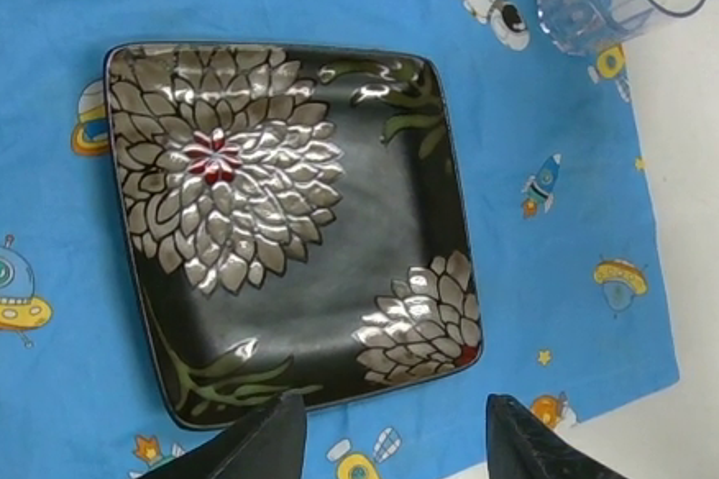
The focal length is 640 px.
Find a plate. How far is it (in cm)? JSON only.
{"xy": [289, 177], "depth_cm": 35.3}
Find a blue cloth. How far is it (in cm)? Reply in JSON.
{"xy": [9, 432], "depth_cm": 29.4}
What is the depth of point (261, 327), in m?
0.343
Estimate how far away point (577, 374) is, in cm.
46.7
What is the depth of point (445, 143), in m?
0.390
